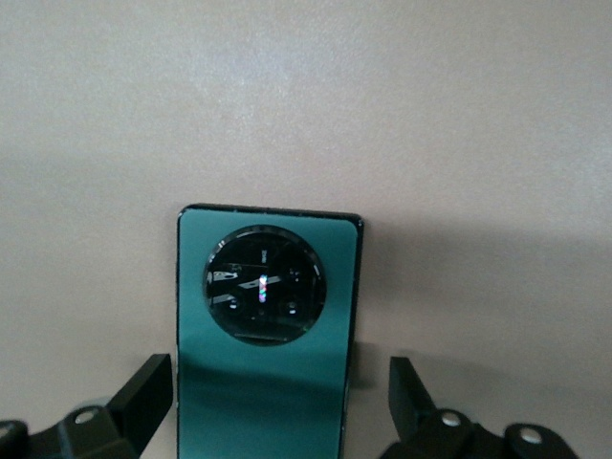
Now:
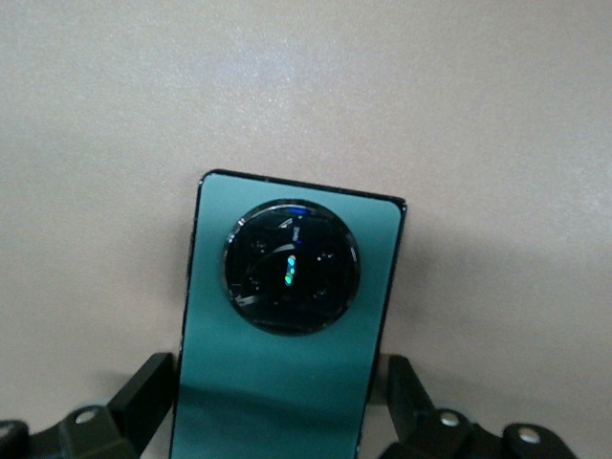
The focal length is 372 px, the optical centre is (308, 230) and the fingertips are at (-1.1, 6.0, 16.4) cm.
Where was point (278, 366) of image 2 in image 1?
[262, 369]
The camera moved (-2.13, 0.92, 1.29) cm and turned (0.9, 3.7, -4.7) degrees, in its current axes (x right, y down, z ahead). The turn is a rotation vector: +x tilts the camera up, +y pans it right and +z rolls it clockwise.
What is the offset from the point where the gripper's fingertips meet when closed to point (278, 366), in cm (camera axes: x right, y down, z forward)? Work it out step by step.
In image 1: (262, 369)
Lens distortion: small
With the camera's turn undone = (262, 369) rotated by (-0.9, -3.7, 4.7) degrees = (225, 372)
Parallax in x = 225 - 278 = -53 px
Pixels from centre = 225 - 308 = -83 px
Depth = (focal length * move right - pixels from centre * move ahead) / parallax = (372 * (-2.13) - (-83) * 1.29) / (-53) = (-792.36 - (-107.07)) / (-53) = -685.29 / (-53) = 12.9 cm
Right of the camera = (x - centre x) * depth / focal length = (278 - 308) * 12.9 / 372 = -1.0 cm
Down from the camera = (y - centre y) * depth / focal length = (366 - 230) * 12.9 / 372 = 4.7 cm
Offset = (right, down, depth) - fingertips = (-1.0, 4.7, 12.9) - (-1.1, 6.0, 16.4) = (0.1, -1.3, -3.5) cm
Between the fingers? maybe
